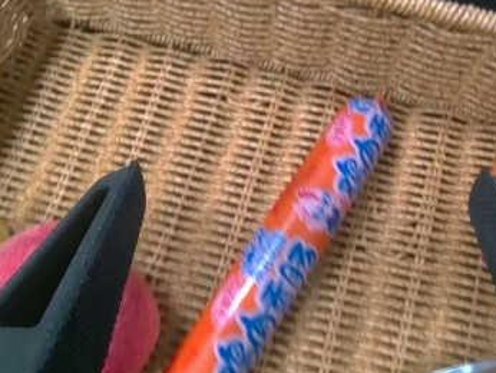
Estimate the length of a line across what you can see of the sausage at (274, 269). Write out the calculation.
Real size ≈ 2.7 cm
Opposite edges: (245, 251), (300, 286)
Size in pixels = √((300 - 245)² + (286 - 251)²) = 65 px
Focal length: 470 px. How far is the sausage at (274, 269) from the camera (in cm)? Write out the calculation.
Depth = focal length · real size / size in pixels = 470 · 2.7 / 65 = 19.5 cm
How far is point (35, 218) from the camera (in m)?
0.23
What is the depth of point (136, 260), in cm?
22.1
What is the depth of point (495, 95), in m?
0.23
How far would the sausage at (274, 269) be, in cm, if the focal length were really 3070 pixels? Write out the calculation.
Depth = focal length · real size / size in pixels = 3070 · 2.7 / 65 = 127.5 cm
